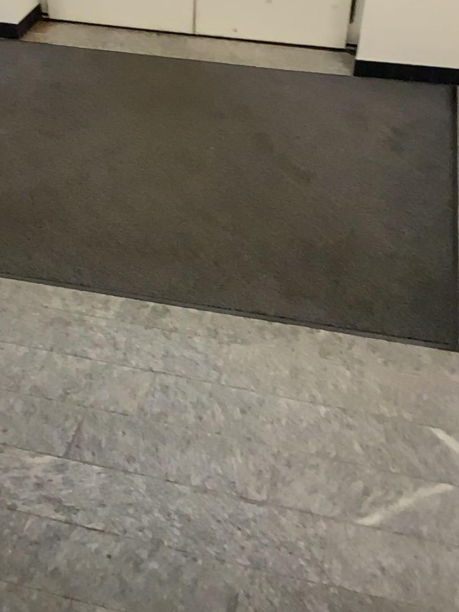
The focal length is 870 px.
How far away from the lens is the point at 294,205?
364 centimetres

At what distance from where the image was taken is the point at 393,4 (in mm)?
4249

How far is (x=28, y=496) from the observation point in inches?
97.9

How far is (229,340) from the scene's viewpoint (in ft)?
9.90

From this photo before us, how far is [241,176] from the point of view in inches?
150

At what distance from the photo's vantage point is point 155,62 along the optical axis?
465 centimetres

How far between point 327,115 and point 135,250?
4.67 ft

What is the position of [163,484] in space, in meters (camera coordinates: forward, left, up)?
(2.54, 0.19, -0.50)

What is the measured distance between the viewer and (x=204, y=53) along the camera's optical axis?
477 cm

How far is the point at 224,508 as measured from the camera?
249 centimetres

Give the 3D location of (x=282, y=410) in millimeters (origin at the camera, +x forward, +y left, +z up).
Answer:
(2782, -163, -322)

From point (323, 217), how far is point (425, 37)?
4.47 feet

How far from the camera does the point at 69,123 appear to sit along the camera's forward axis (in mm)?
4101

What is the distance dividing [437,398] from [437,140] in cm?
169

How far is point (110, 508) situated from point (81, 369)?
57 centimetres

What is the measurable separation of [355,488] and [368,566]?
0.25m

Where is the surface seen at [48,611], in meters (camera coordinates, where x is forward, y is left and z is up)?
(2.23, 0.45, -0.75)

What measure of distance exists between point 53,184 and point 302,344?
1370 mm
